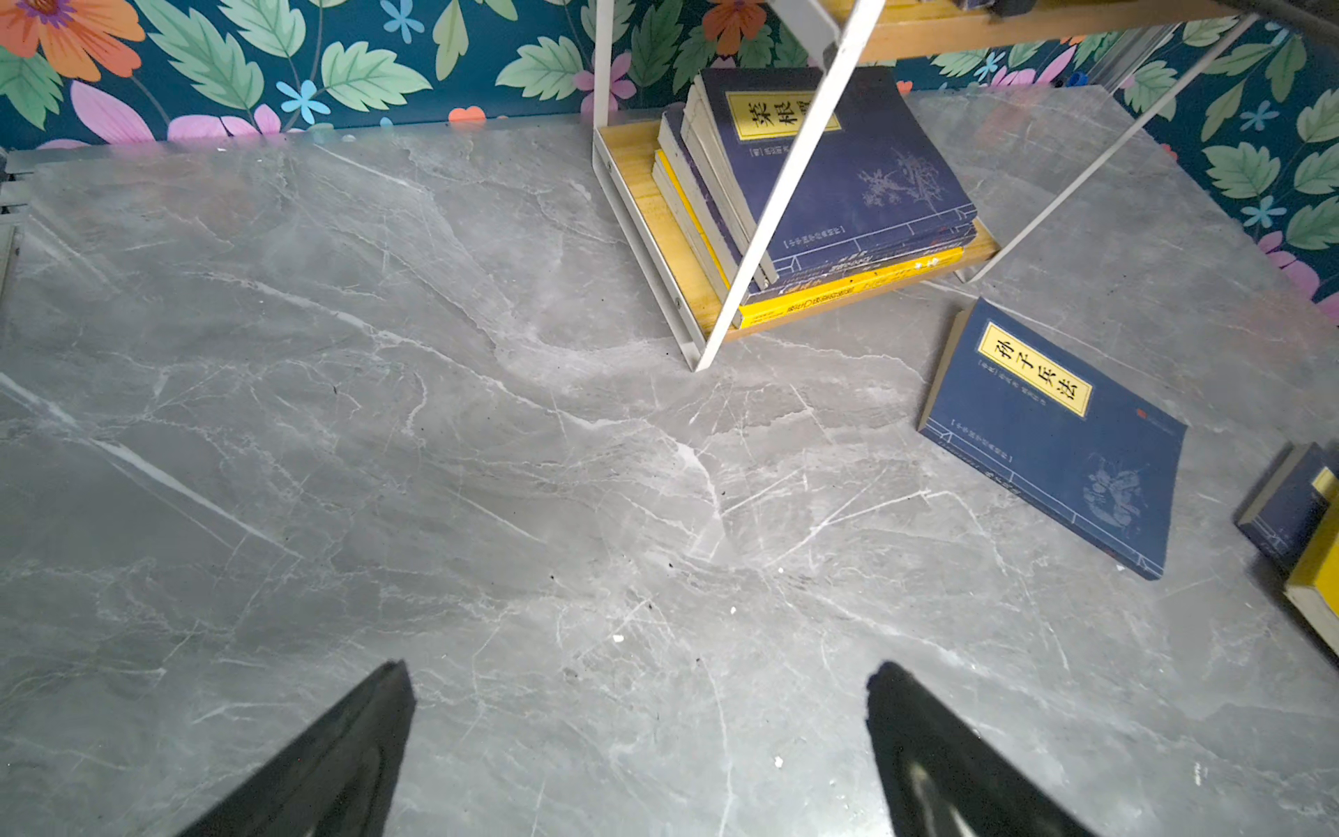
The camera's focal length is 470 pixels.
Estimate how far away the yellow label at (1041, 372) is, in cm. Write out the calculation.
Physical span ≈ 9.6 cm
Edges: (982, 335), (1088, 402)
Span in pixels = √((1088 − 982)² + (402 − 335)²) = 125 px
Depth = focal length × physical span / span in pixels = 470 × 9.6 / 125 = 36.1 cm
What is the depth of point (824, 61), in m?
0.156
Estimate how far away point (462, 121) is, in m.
0.423
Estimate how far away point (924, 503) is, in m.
0.329
